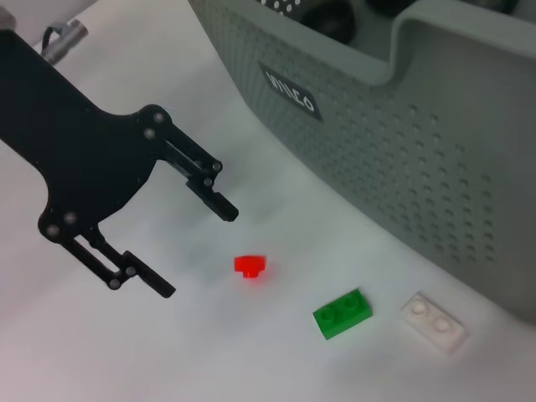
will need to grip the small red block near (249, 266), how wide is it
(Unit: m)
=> 0.015 meters
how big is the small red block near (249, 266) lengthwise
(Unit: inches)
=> 0.9 inches
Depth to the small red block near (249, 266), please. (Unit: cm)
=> 33.5 centimeters
